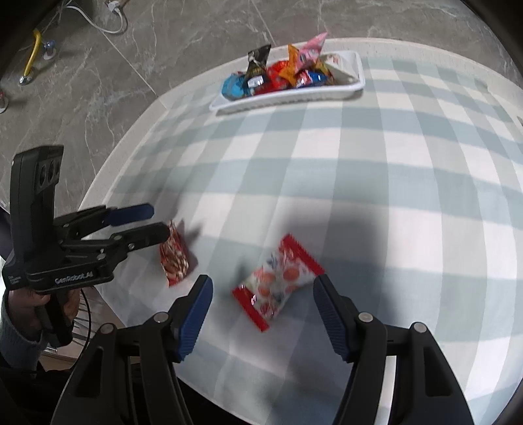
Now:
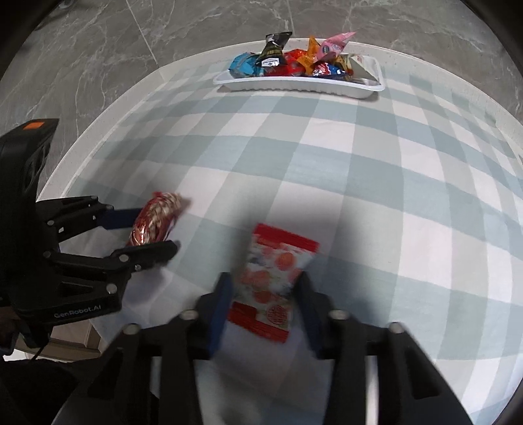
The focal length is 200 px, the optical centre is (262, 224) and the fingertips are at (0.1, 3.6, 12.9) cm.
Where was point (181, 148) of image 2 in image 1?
[192, 177]
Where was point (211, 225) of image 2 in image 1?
[225, 244]
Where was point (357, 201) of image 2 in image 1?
[345, 204]
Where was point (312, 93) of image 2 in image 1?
[299, 102]
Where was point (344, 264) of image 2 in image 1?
[335, 263]
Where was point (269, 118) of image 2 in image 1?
[264, 137]
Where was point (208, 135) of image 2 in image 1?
[213, 162]
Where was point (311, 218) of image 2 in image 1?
[305, 226]
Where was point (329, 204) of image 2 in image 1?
[320, 211]
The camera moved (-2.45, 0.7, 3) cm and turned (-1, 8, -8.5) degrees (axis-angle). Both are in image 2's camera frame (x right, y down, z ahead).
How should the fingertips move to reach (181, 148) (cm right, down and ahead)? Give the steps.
Match in image 1: (192, 177)
Lens distortion: too large to triangulate
Depth by eye ≈ 23.6 cm
Right of the camera ≈ -10.8 cm
Down from the camera ≈ -10.1 cm
From the fingertips = (right, down, depth) - fingertips = (-10.8, -10.1, 23.6) - (0.1, 3.6, 12.9) = (-10.9, -13.7, 10.7) cm
Between the fingers? no
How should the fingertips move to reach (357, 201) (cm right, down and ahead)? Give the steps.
Match in image 1: (345, 204)
Lens distortion: small
With the camera's turn undone = (345, 204) rotated by (1, -8, 8.5) degrees = (316, 211)
Disparity in x = 316 - 357 = -41 px
Pixels from centre = 316 - 262 = 54 px
Depth = (focal length * move right - pixels from centre * move ahead) / disparity = (200 * (-2.45) - 54 * 3) / (-41) = (-490 - 162) / (-41) = -652 / (-41) = 15.9 cm
Right of the camera ≈ 8.2 cm
Down from the camera ≈ -2.0 cm
From the fingertips = (right, down, depth) - fingertips = (8.2, -2.0, 15.9) - (0.1, 3.6, 12.9) = (8.1, -5.6, 3.0) cm
Between the fingers? no
